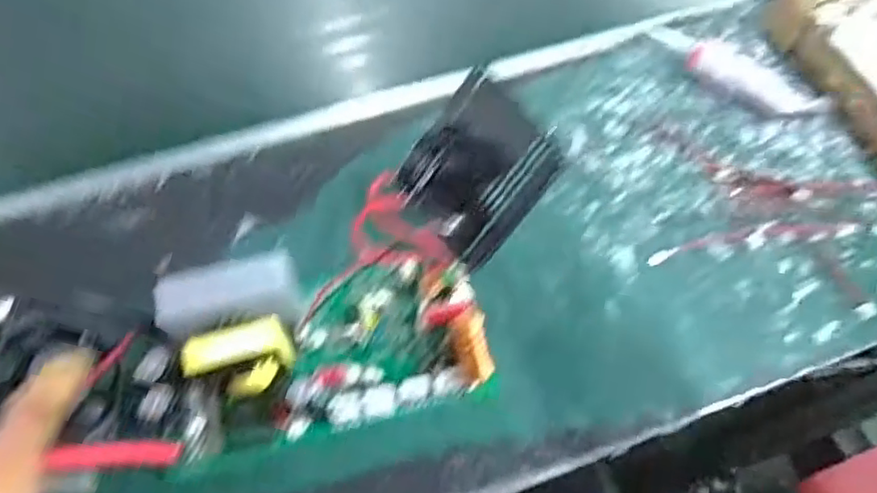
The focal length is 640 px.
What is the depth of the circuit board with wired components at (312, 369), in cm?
35.8
